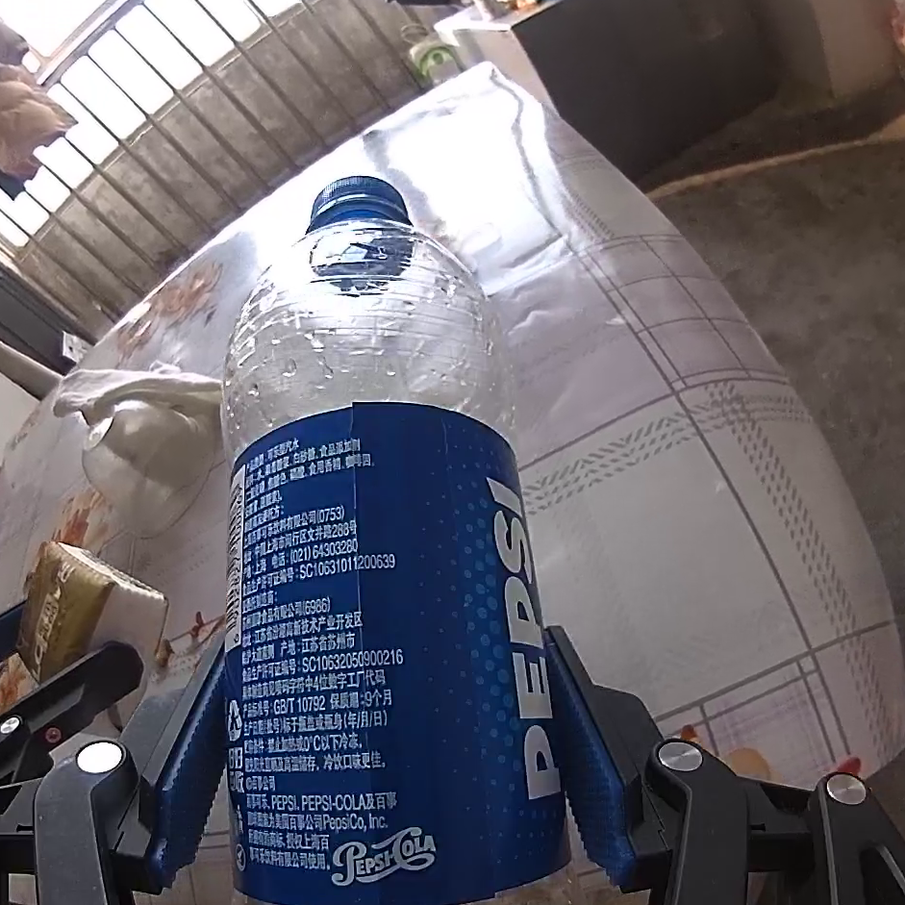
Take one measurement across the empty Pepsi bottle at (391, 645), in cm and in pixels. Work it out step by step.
True size: about 5.4 cm
Edge pixels: (224, 647), (544, 645)
Size in the image = sqrt((544 - 224)^2 + (647 - 645)^2) = 320 px
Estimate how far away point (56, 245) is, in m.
2.097
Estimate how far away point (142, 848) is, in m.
0.063
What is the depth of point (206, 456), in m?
0.324
